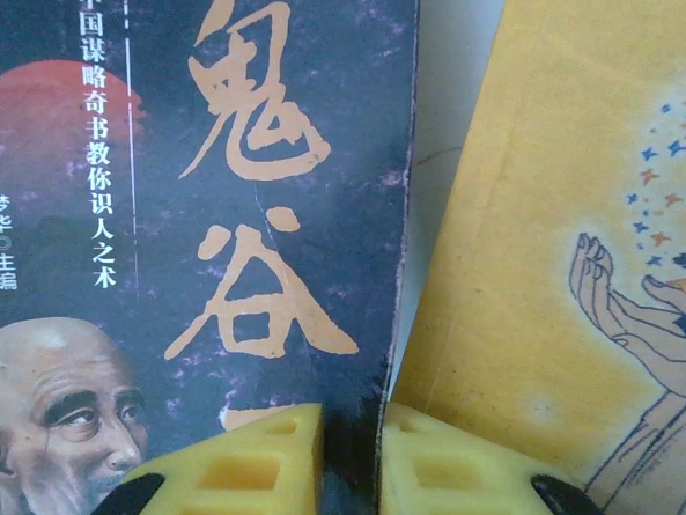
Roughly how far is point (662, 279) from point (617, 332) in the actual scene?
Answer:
1.0 cm
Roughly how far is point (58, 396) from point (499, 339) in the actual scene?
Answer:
9.9 cm
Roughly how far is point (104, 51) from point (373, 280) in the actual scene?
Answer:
7.7 cm
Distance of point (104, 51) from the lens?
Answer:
9.9 cm
